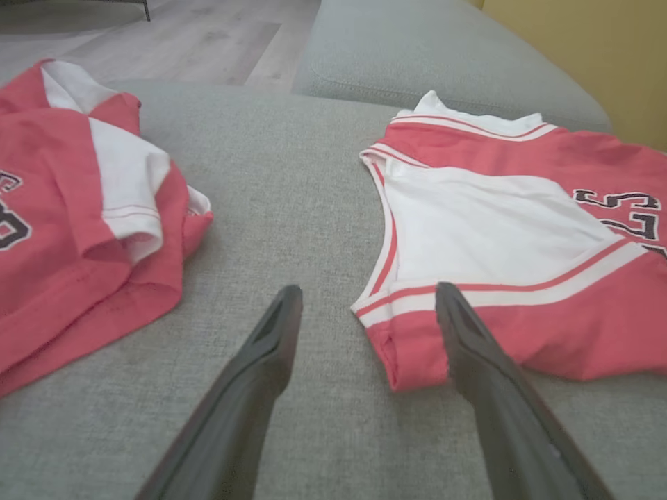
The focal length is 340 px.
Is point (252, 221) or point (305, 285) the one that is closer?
point (305, 285)

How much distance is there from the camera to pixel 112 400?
0.13 meters

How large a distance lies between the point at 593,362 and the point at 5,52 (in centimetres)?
200.2

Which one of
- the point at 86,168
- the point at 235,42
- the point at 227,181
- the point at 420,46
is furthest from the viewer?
the point at 235,42

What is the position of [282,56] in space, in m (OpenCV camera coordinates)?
(-0.230, -0.885, 1.606)

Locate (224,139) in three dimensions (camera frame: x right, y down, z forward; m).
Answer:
(-0.081, -0.083, 0.267)

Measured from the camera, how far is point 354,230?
0.649 ft

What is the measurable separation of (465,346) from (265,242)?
0.435 ft

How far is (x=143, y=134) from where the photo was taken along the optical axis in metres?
0.27

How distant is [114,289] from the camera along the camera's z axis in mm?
152

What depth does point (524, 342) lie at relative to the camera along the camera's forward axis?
135 millimetres

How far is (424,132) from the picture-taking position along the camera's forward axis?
0.28m

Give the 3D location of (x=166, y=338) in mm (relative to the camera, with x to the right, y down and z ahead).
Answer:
(-70, 37, 147)

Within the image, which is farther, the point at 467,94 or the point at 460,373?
the point at 467,94

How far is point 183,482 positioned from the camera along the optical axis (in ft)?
0.18

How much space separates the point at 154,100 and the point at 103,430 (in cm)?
29.4

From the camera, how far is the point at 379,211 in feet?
0.69

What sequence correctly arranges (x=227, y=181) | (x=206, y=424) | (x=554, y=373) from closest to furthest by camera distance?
(x=206, y=424) → (x=554, y=373) → (x=227, y=181)

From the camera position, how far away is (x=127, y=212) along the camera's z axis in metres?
0.14

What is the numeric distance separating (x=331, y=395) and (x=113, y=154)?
0.530 ft

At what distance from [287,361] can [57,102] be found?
22.0cm

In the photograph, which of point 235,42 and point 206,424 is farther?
point 235,42

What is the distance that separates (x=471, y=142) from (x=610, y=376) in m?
0.20
